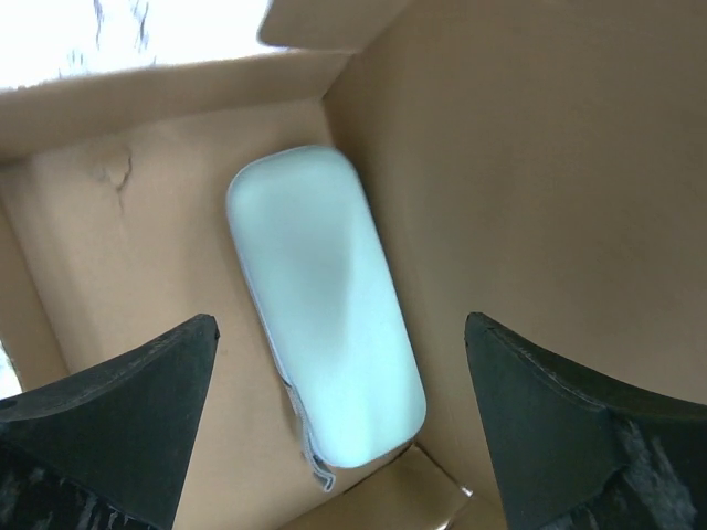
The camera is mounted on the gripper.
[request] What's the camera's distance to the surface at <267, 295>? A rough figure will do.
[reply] The depth is 22 centimetres.
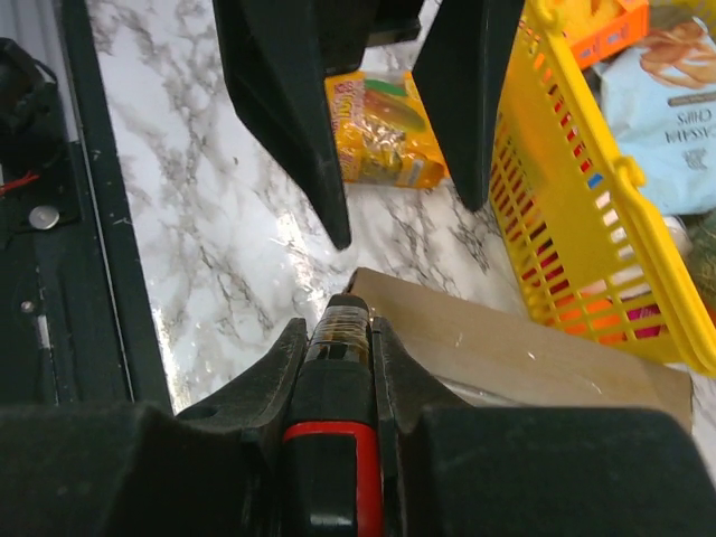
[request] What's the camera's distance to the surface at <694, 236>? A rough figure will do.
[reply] The depth is 42 centimetres.
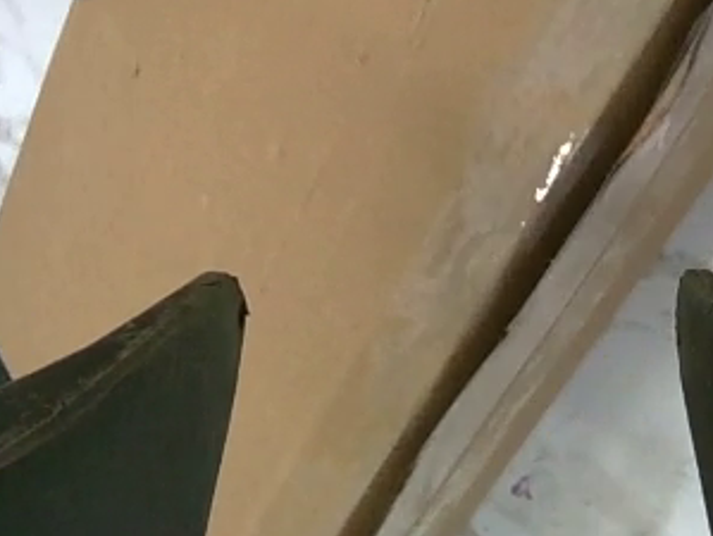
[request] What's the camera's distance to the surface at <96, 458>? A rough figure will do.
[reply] The depth is 10 centimetres.
